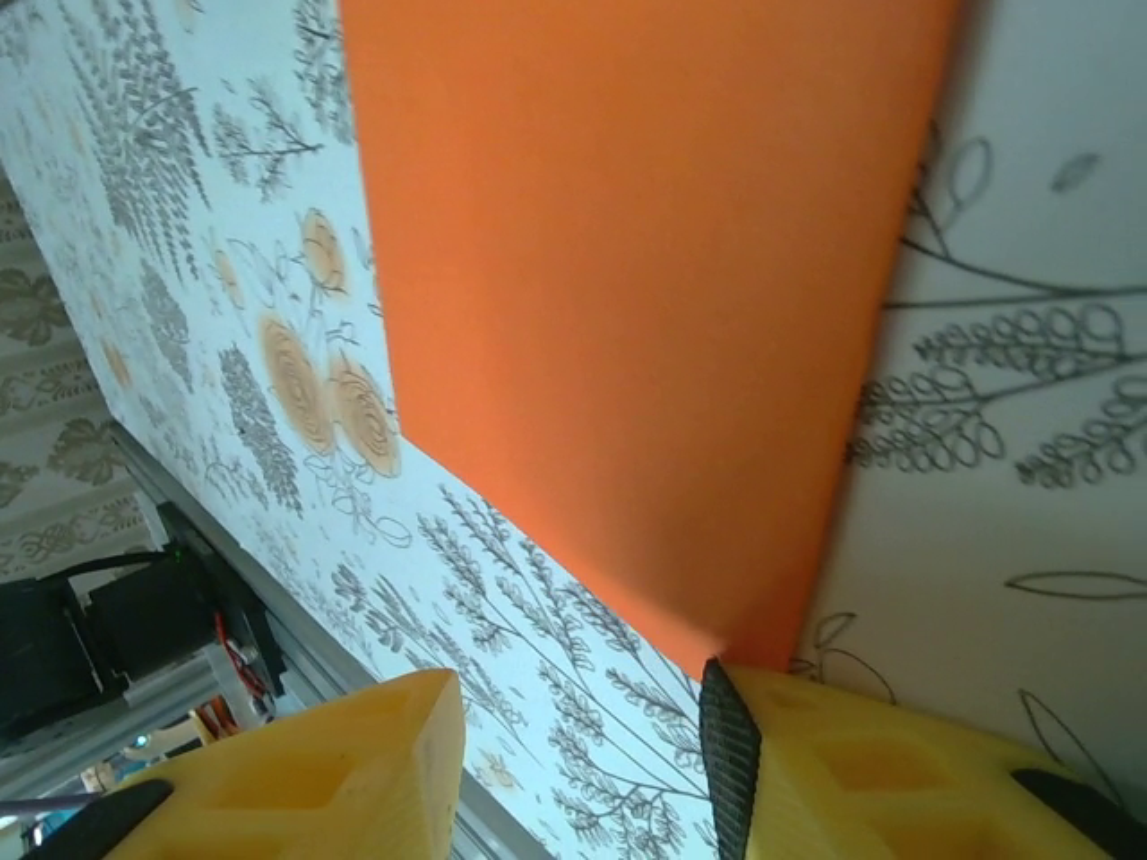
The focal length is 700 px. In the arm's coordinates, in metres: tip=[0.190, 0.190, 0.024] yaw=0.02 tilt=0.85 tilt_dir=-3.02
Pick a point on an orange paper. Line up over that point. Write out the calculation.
Orange paper: at (638, 197)
Where the gripper would land: (669, 634)
Error right in the picture: about -0.008 m
Error up in the picture: about 0.061 m
Picture right, in the arm's axes = (cos(yaw), sin(yaw)) = (cos(0.02), sin(0.02)) = (1.000, 0.020)
Picture up, in the arm's axes = (-sin(yaw), cos(yaw)) = (-0.020, 1.000)
Move = error right * picture right + error up * picture up = -0.008 * (1.000, 0.020) + 0.061 * (-0.020, 1.000) = (-0.009, 0.061) m
Target = tip + move = (0.190, 0.190) + (-0.009, 0.061) = (0.181, 0.251) m
Length of the move = sqrt((-0.009)^2 + 0.061^2) = 0.062 m
Lined up before moving (within 0.02 m)? 0.062 >= 0.02, so no
